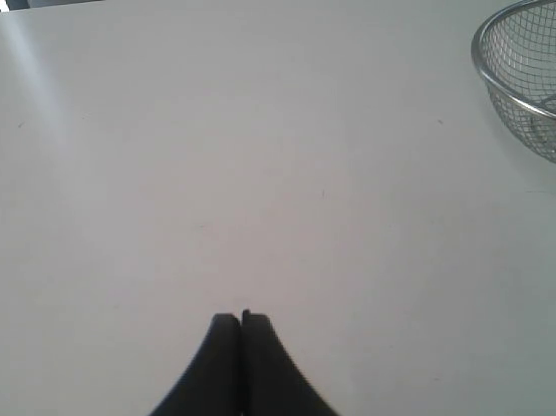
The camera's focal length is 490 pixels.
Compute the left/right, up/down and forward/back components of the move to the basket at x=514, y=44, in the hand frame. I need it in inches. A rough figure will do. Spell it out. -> Right by eight inches, then up by two inches, then forward by twelve inches
